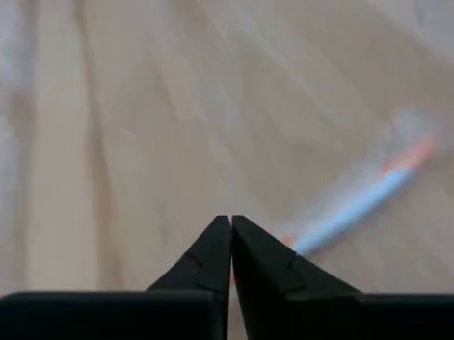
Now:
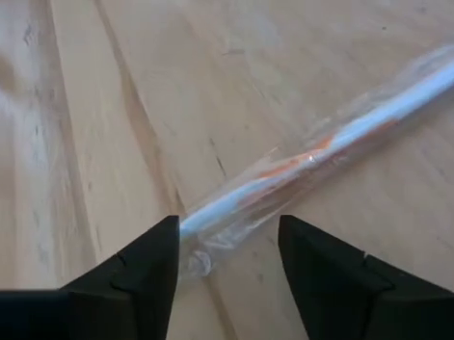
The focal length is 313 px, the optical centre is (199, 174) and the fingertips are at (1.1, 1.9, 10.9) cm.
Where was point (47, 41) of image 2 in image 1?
[26, 62]
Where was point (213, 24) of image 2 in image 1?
[184, 92]
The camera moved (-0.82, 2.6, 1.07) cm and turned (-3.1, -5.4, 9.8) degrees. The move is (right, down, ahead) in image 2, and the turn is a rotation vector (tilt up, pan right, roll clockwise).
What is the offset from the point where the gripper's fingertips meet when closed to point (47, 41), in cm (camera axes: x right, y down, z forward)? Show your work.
Match in image 1: (26, 62)
Lens distortion: small
Without the rotation = (26, 62) rotated by (3.1, 5.4, -9.8) degrees = (43, 77)
Disparity in y = 77 − 41 = 36 px
Pixels from centre = 77 − 174 = -97 px
Depth = (focal length × move down − pixels from centre × move ahead) / disparity = (313 × 2.6 − (-97) × 1.07) / 36 = (813.8 − (-103.79)) / 36 = 917.59 / 36 = 25.5 cm
Right of the camera = (x − centre x) × depth / focal length = (47 − 199) × 25.5 / 313 = -12.4 cm
Down from the camera = (y − centre y) × depth / focal length = (41 − 174) × 25.5 / 313 = -10.8 cm
Offset = (right, down, depth) − fingertips = (-12.4, -10.8, 25.5) − (1.1, 1.9, 10.9) = (-13.5, -12.7, 14.6) cm
Would the fingertips close on that exact spot? no
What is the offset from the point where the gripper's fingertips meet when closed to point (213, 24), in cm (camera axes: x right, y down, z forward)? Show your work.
Match in image 1: (184, 92)
Lens distortion: small
Without the rotation = (184, 92) rotated by (3.1, 5.4, -9.8) degrees = (198, 75)
Disparity in y = 75 − 24 = 51 px
Pixels from centre = 75 − 174 = -99 px
Depth = (focal length × move down − pixels from centre × move ahead) / disparity = (313 × 2.6 − (-99) × 1.07) / 51 = (813.8 − (-105.93)) / 51 = 919.73 / 51 = 18.0 cm
Right of the camera = (x − centre x) × depth / focal length = (213 − 199) × 18.0 / 313 = 0.8 cm
Down from the camera = (y − centre y) × depth / focal length = (24 − 174) × 18.0 / 313 = -8.6 cm
Offset = (right, down, depth) − fingertips = (0.8, -8.6, 18.0) − (1.1, 1.9, 10.9) = (-0.3, -10.5, 7.1) cm
Would the fingertips close on that exact spot? no
